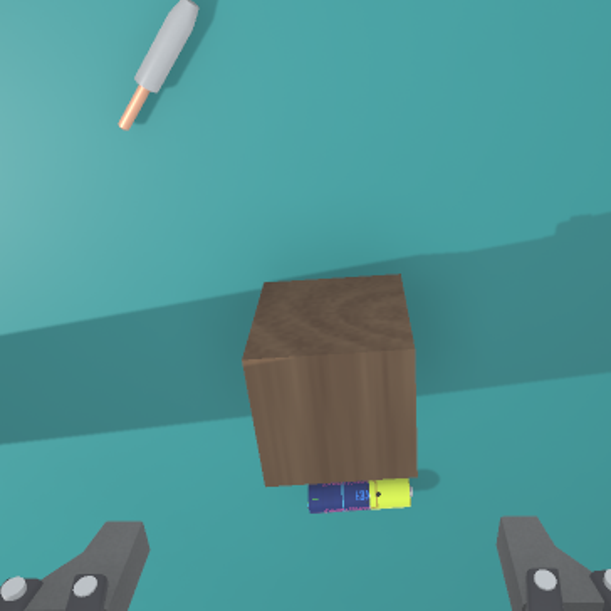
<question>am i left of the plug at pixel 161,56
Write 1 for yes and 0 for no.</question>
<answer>0</answer>
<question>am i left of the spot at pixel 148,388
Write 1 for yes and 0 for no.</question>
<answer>0</answer>
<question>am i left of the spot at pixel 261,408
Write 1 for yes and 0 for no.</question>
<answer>0</answer>
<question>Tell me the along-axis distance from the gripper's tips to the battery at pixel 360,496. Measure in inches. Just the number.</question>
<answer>4.1</answer>
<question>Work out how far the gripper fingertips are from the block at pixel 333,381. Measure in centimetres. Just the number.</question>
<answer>6.0</answer>
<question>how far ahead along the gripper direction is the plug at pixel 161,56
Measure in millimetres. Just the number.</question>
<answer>109</answer>
